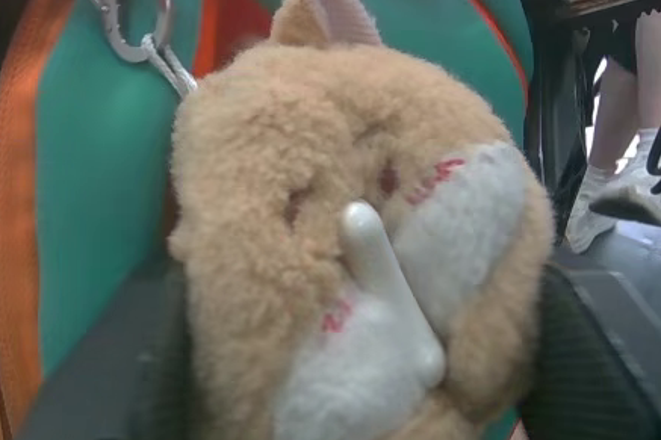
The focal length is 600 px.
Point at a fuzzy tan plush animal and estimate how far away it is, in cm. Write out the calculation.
Pixel: (362, 238)
Edge pixels: (185, 265), (539, 279)
Size in the image = √((539 - 185)² + (279 - 265)²) = 354 px
Actual size ≈ 4.6 cm
Depth = focal length × actual size / size in the image = 600 × 4.6 / 354 = 7.8 cm
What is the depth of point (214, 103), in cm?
8.3
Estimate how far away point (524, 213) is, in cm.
7.9
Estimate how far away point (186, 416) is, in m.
0.072
